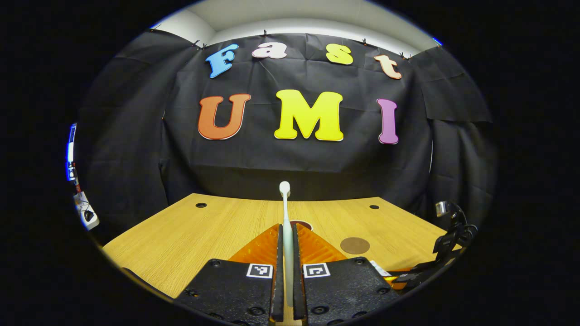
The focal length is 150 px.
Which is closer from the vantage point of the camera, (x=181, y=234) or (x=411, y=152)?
(x=181, y=234)

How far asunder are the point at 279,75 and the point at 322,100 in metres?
0.299

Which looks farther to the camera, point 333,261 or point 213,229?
point 213,229

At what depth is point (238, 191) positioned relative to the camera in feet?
2.268

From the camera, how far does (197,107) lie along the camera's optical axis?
64.2cm

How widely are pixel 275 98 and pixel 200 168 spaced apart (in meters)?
0.565

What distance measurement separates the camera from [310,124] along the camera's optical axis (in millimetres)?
682

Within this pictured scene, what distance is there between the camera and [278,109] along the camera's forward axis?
0.684 metres

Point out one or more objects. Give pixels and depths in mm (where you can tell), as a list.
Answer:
- brown round coaster [355,245]: 327 mm
- white toothbrush [284,208]

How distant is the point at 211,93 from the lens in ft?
2.119

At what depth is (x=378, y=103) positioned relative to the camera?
654 millimetres

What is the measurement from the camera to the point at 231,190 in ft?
2.257

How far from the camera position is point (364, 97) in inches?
26.32

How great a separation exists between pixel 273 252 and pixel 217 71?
1021 millimetres

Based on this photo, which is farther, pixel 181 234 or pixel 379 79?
pixel 379 79

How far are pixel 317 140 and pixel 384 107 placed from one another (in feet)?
1.568

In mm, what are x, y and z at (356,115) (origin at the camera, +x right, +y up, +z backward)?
(365, 308, -674)

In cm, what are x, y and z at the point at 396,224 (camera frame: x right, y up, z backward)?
(41.6, -25.7, -39.9)
